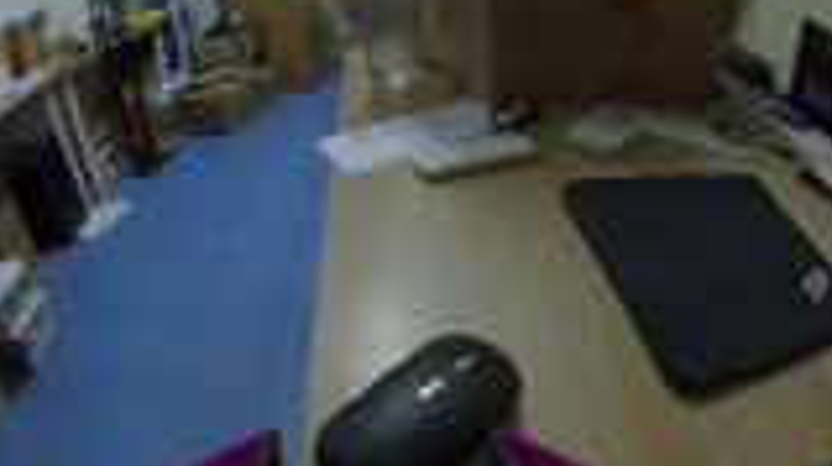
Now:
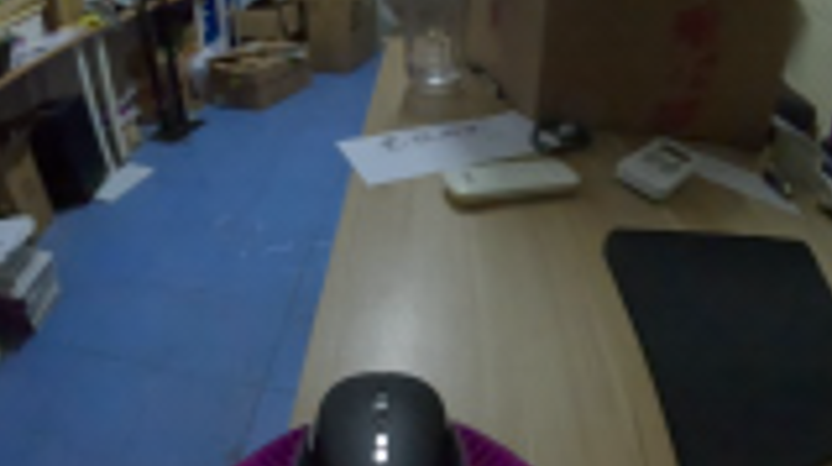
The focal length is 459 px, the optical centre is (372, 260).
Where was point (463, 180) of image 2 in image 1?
[431, 157]
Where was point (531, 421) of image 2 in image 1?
[514, 337]
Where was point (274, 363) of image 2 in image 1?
[273, 373]
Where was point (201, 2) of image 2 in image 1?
[161, 35]
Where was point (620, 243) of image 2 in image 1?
[575, 191]
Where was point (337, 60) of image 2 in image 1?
[298, 79]
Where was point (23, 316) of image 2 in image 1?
[23, 357]
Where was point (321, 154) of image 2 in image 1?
[294, 170]
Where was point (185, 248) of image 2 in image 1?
[173, 275]
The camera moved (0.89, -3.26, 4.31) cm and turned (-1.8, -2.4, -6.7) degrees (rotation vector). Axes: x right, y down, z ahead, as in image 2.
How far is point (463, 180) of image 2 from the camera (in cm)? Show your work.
In image 1: (431, 157)
Lens distortion: small
Without the rotation = (431, 157) rotated by (1.8, 2.4, 6.7) degrees = (464, 150)
Disparity in y = 150 − 180 = -30 px
Pixels from centre = 150 − 260 = -110 px
Depth = (focal length × move down − pixels from centre × move ahead) / disparity = (459 × (-3.26) − (-110) × 4.31) / (-30) = (-1496.34 − (-474.1)) / (-30) = -1022.24 / (-30) = 34.1 cm
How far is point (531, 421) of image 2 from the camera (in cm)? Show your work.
In image 1: (514, 337)
Lens distortion: too large to triangulate
Estimated depth ≈ 20.4 cm
